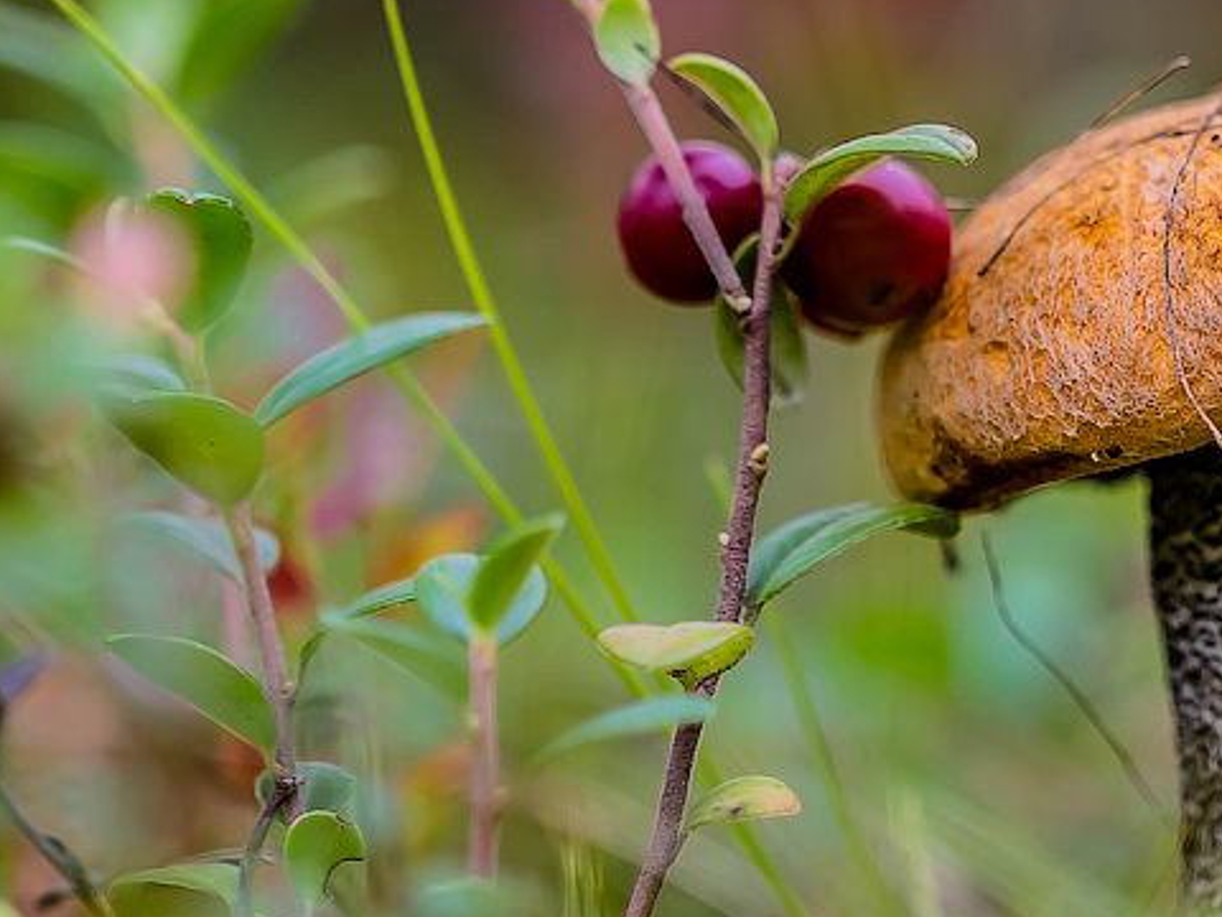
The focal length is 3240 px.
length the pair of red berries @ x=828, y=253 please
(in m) About 0.02 metres, I think.
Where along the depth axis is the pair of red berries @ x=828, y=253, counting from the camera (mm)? It's 182 millimetres away.
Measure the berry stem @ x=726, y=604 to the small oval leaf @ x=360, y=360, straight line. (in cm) That's roughly 2 centimetres.
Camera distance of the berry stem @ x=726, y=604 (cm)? Its depth is about 17 centimetres.
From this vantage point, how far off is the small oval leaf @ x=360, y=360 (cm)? I'd estimate 17 centimetres.
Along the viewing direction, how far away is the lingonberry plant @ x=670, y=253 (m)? Roughly 0.18 metres.
